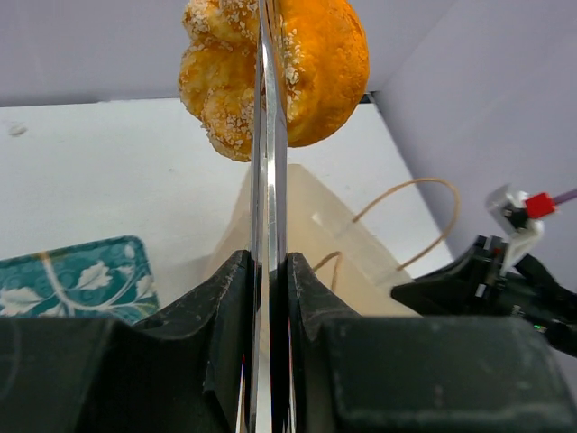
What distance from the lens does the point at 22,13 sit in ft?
1.675

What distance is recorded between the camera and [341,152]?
2.845 ft

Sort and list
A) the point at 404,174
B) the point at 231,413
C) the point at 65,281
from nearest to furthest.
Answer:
the point at 231,413, the point at 65,281, the point at 404,174

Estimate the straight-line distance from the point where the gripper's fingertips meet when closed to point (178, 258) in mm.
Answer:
515

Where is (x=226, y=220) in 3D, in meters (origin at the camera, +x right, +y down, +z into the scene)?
(-0.107, 0.001, 0.691)

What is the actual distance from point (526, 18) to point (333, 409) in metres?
0.890

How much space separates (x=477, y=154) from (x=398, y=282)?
547mm

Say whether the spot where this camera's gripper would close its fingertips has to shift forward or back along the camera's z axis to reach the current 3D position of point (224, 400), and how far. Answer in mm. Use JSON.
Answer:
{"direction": "back", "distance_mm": 71}

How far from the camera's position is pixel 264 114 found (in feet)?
0.493

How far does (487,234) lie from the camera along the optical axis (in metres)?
0.829

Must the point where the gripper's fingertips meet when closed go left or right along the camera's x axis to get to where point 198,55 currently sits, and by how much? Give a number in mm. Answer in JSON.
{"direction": "left", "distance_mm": 43}

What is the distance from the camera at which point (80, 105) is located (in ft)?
2.230

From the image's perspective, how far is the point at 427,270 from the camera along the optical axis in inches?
32.28

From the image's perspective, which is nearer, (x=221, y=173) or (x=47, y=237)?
(x=47, y=237)

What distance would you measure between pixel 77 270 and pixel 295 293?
575 mm

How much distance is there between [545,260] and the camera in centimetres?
73.1

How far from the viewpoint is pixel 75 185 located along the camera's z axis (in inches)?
24.27

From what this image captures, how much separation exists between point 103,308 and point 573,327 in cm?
59.4

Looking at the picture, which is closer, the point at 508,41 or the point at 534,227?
the point at 534,227

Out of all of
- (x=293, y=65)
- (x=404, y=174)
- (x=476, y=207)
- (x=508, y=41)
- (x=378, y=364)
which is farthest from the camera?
(x=404, y=174)

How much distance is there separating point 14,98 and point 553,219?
1.057 meters

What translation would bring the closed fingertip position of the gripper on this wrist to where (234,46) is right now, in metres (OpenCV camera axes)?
(-0.020, -0.112, 0.043)

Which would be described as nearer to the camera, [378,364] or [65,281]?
[378,364]

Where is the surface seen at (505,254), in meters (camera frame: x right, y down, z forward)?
(0.209, 0.033, 0.327)

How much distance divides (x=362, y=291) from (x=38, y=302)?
47.7 cm

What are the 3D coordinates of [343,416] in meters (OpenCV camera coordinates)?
(0.005, 0.017, 0.030)

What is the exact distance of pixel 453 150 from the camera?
33.79 inches
